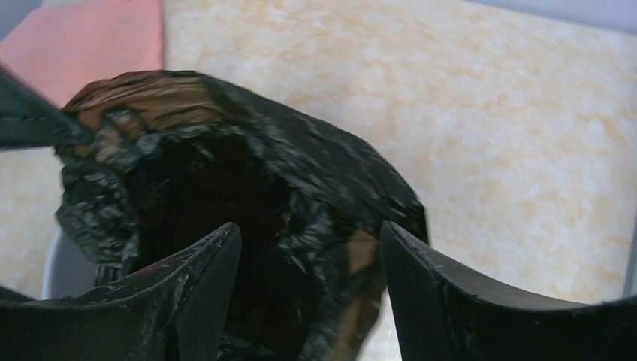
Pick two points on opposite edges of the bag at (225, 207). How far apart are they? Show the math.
Actual size ~ 29.8 cm
Edges: (63, 107), (380, 303)
Apparent size = sqrt((380 - 63)**2 + (303 - 107)**2) = 373 px
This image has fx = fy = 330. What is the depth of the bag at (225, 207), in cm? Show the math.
Distance = focal length * actual size / apparent size = 330 * 29.8 / 373 = 26.4 cm
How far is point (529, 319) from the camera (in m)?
0.047
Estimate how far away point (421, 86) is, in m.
0.537
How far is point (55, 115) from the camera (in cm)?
26.1
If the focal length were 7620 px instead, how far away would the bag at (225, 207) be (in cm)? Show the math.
Distance = focal length * actual size / apparent size = 7620 * 29.8 / 373 = 608.8 cm
